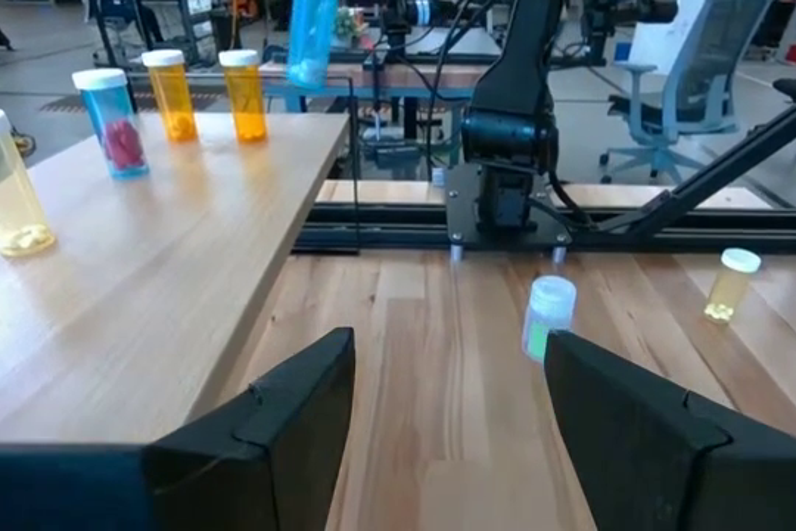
Tell me whether the yellowish bottle at (x=162, y=61) sits left of the fingers. Return a boolean. true
From the end effector's own viewpoint, up or down to point at the yellowish bottle at (x=162, y=61)? up
Looking down the gripper's axis, how far ahead of the tips is the yellowish bottle at (x=162, y=61)? Answer in m. A rough figure will do. 0.26 m
